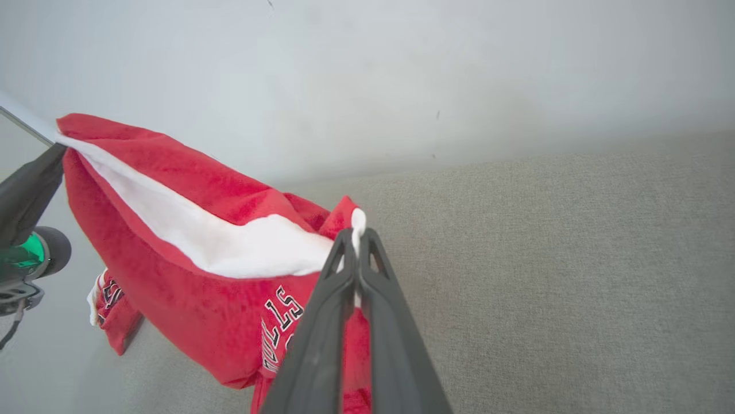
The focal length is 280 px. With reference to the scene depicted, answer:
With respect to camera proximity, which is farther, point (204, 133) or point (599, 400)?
point (204, 133)

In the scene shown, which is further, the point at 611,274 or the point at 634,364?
the point at 611,274

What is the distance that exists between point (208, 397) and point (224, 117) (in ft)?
1.643

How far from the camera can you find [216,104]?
560mm

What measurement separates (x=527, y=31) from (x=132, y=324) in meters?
0.703

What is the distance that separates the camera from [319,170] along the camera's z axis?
64.7 centimetres

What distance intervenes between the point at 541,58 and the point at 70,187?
1.604ft

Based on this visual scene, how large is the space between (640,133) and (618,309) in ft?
1.113

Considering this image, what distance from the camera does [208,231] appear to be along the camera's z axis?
0.151 m

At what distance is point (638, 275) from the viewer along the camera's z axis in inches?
8.63

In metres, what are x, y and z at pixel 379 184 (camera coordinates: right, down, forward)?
(0.021, -0.032, 0.423)

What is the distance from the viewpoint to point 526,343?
0.726ft

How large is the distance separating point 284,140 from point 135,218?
46.3cm

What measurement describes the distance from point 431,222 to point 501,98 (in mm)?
234

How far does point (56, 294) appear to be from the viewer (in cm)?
70.6

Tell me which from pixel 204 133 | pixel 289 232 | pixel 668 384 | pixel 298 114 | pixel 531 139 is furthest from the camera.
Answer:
pixel 204 133

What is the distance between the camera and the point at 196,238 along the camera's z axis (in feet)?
0.492

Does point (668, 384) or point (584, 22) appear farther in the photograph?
point (584, 22)

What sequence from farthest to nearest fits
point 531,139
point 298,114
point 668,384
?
point 298,114 → point 531,139 → point 668,384

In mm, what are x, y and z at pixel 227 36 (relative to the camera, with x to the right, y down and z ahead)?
(-218, -269, 437)

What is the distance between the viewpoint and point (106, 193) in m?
0.164

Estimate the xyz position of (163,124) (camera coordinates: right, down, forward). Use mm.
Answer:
(-474, -191, 649)

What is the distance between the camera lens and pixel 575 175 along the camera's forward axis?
0.302 meters
